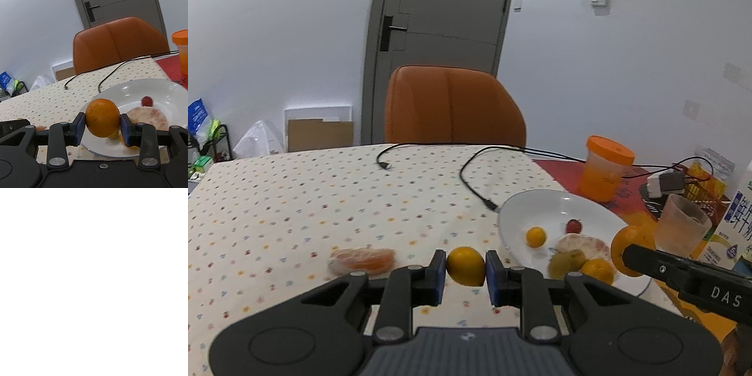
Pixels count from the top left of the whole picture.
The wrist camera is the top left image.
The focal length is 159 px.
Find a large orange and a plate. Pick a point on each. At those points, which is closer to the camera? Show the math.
Large orange: at (102, 117), depth ~ 13.0 cm
Plate: at (173, 91), depth ~ 28.3 cm
Comparison: 13.0 < 28.3
Closer to the camera: large orange
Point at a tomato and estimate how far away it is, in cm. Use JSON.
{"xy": [147, 101], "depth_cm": 29.7}
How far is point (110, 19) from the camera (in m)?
1.66
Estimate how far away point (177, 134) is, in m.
0.08
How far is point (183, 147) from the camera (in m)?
0.07
